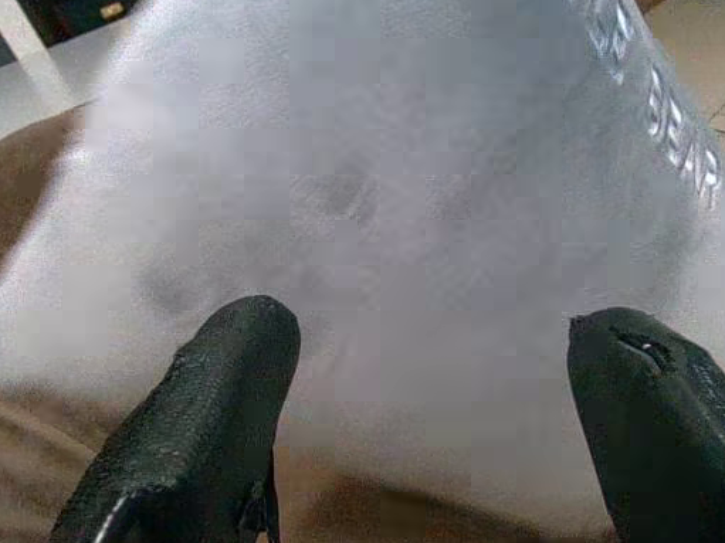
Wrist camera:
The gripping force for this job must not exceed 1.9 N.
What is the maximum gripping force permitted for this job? 1.9 N
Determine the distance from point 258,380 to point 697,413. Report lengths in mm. approx 55 mm
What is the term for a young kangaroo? A joey
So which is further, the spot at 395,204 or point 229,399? It would be the spot at 395,204.
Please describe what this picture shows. Two dark gripper fingers are positioned over a large, pale silvery item with raised lettering along one edge, with brown material beneath it.
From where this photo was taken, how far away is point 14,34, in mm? Approximately 1179 mm.
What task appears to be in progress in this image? Possibly grasping or handling a soft item
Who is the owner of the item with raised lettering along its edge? The photo does not reveal who owns that item.
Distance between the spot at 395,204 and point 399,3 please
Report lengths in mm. They're about 53 mm apart.
